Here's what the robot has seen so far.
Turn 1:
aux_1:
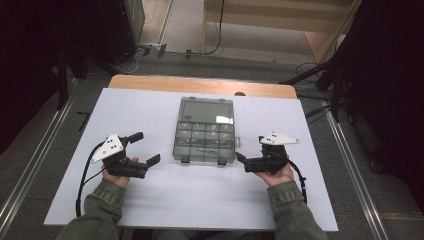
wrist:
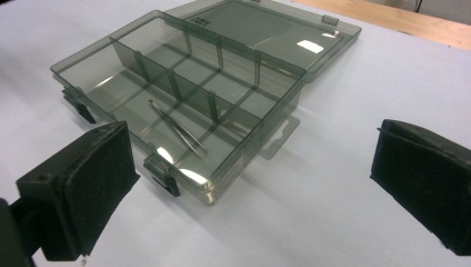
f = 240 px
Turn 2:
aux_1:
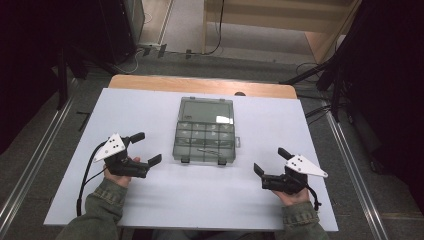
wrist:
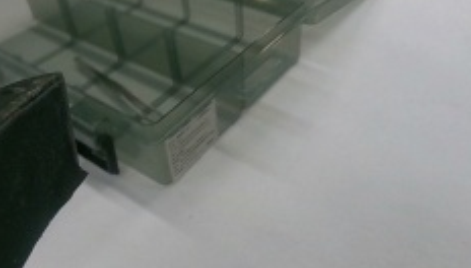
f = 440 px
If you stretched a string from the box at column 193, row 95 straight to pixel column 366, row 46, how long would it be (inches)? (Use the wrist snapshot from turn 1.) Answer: 8.4 inches.
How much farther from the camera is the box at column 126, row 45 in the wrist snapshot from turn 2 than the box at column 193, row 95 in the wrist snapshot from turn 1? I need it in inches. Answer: 2.6 inches.
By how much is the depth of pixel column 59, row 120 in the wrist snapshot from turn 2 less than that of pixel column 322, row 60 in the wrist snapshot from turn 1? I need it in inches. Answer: 7.1 inches.
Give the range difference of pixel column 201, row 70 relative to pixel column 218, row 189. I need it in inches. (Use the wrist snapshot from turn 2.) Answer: 1.3 inches.
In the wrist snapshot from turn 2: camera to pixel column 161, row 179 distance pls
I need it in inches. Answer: 8.4 inches.
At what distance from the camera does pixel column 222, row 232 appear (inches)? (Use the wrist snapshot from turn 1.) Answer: 6.6 inches.
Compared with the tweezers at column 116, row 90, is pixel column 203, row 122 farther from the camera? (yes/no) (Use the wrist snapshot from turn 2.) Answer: No.
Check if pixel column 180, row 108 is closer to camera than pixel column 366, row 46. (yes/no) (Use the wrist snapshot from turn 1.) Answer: Yes.
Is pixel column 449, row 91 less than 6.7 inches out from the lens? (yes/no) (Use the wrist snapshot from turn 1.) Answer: No.
